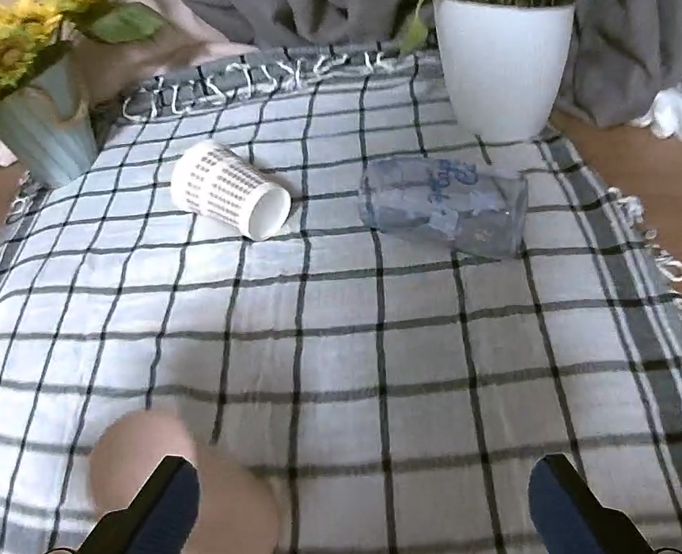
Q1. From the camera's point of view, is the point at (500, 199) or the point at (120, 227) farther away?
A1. point at (120, 227)

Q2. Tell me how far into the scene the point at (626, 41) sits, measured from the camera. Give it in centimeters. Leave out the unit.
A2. 41.2

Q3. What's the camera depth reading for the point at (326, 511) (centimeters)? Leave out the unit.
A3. 26.0

